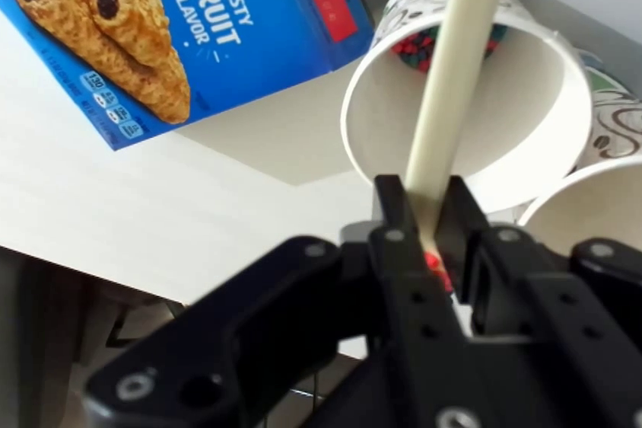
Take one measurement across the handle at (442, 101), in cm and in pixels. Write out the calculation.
Physical size ≈ 1.2 cm
Endpoints: (423, 96), (468, 108)
Apparent size = √((468 - 423)² + (108 - 96)²) = 47 px
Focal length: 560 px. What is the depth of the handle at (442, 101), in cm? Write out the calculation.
Depth = focal length × physical size / apparent size = 560 × 1.2 / 47 = 14.3 cm
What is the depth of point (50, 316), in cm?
114.0
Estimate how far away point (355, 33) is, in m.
0.27
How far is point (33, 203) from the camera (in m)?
0.42
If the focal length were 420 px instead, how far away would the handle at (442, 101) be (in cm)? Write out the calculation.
Depth = focal length × physical size / apparent size = 420 × 1.2 / 47 = 10.7 cm
